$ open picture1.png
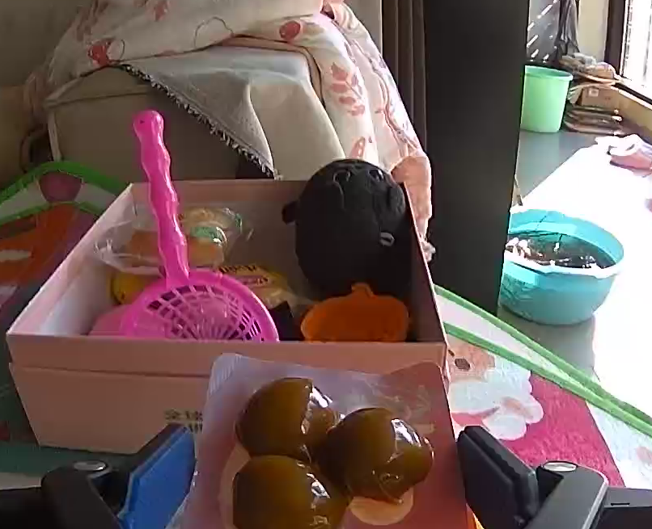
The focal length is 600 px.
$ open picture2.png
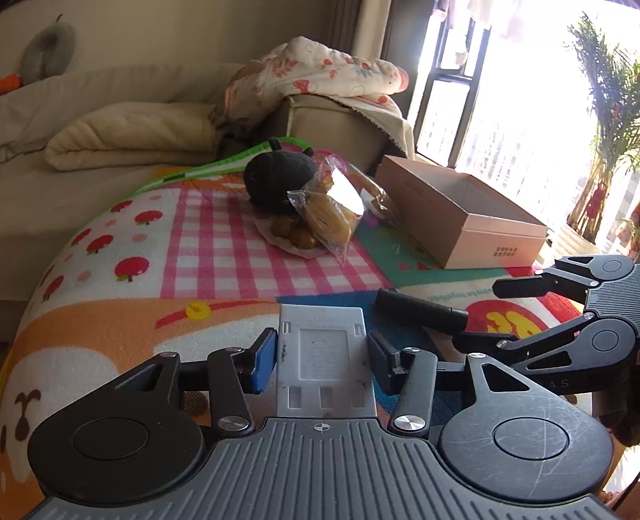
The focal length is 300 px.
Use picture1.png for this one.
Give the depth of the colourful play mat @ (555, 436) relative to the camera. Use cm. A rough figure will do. About 30cm
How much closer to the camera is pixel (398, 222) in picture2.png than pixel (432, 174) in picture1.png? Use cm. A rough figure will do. 74cm
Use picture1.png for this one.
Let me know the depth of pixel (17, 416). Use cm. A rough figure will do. About 29cm
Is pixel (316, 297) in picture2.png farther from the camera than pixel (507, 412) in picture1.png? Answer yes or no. No
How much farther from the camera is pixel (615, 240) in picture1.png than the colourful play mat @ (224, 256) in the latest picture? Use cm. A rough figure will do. 116cm
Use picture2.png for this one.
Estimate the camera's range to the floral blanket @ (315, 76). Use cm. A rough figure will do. About 51cm
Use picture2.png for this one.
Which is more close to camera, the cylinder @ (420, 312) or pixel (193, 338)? Pixel (193, 338)
